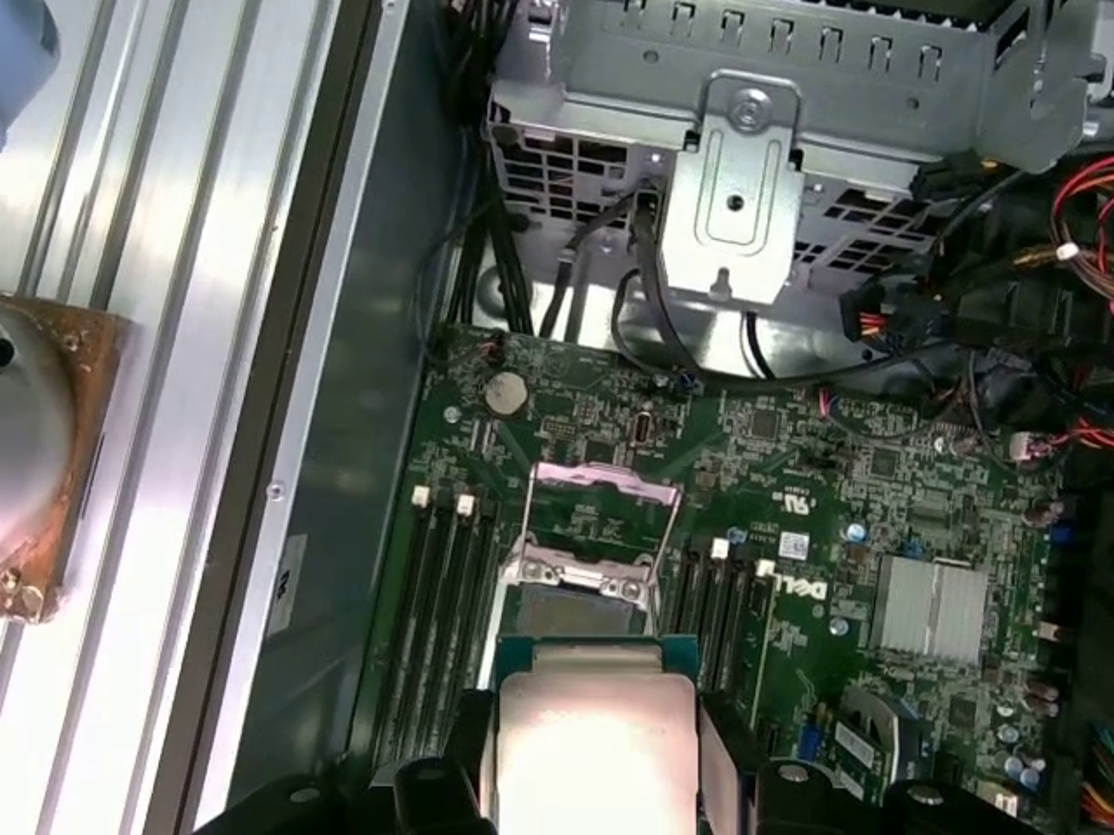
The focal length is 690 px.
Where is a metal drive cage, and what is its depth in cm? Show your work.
Location: (749, 174)
Endpoints: (495, 152), (1064, 152)
Apparent size = 1064 - 495 = 569 px
Real size ≈ 19.9 cm
Distance from the camera = focal length × real size / apparent size = 690 × 19.9 / 569 = 24.1 cm
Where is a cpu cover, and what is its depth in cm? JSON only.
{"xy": [604, 475], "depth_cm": 27.5}
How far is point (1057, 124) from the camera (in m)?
0.209
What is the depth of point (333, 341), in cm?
18.5
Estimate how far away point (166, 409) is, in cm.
35.3
